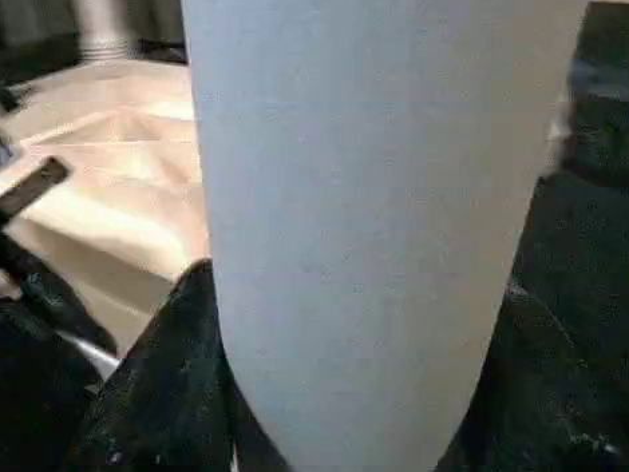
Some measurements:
- measured depth of the leg at pixel [380, 178]: 48mm
- measured depth of the spot at [487, 309]: 64mm
- measured depth of the spot at [301, 78]: 45mm
- measured depth of the spot at [507, 18]: 43mm
- measured depth of the spot at [202, 377]: 63mm
- measured depth of the spot at [296, 16]: 42mm
- the spot at [273, 391] range from camera: 65mm
- depth to the spot at [341, 444]: 68mm
